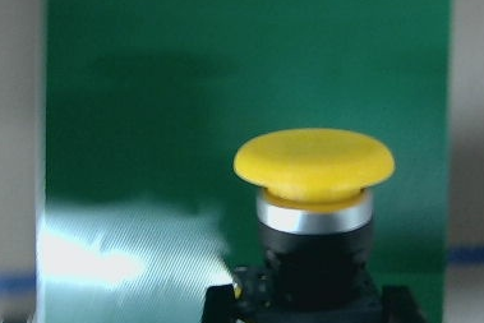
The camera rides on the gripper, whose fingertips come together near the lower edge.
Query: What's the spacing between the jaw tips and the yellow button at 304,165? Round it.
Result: 5 centimetres
